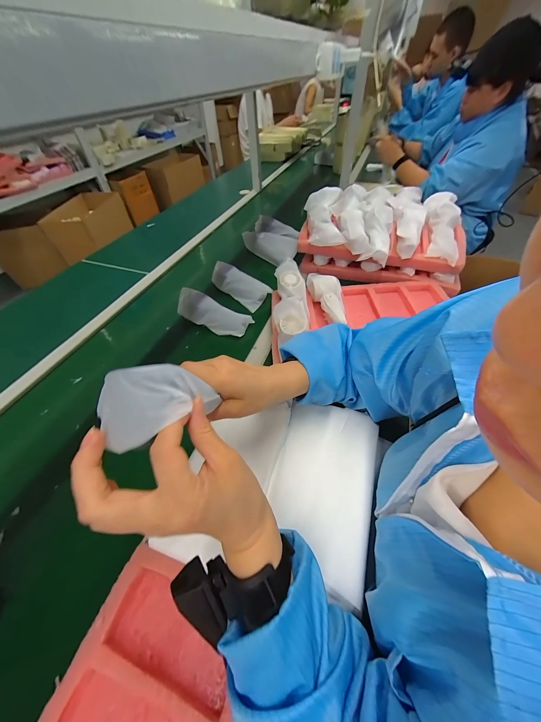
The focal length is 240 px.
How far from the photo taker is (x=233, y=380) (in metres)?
0.258

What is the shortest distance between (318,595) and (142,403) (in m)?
0.224

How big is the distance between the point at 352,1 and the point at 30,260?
2058mm

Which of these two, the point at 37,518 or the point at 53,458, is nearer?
the point at 37,518

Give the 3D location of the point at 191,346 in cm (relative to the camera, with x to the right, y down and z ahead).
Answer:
(-18.7, -3.3, 58.0)

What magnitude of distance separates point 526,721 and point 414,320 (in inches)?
10.97

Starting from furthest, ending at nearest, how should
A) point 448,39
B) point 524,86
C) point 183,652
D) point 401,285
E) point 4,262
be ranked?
point 4,262 → point 448,39 → point 524,86 → point 401,285 → point 183,652

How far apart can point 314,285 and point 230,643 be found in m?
0.572

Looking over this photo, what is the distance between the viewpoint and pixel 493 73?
2.668 ft

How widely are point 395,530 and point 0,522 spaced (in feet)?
1.757

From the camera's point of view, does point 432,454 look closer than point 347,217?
Yes

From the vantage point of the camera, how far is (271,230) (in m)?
0.835

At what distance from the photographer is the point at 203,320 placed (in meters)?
0.587

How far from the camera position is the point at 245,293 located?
653 mm

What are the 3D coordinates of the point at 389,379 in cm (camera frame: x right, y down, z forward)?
(15.3, 2.4, 31.6)

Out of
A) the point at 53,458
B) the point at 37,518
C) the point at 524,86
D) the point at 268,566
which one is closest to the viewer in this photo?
the point at 268,566

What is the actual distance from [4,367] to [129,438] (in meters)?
0.865

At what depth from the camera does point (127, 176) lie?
1.913 metres

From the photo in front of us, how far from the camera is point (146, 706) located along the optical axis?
0.234m

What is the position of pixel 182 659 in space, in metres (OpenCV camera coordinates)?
(-0.092, 0.312, 0.256)

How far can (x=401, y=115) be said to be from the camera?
1.399m

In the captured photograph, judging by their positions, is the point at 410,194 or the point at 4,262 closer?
the point at 410,194

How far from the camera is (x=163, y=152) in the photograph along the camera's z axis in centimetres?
197.1
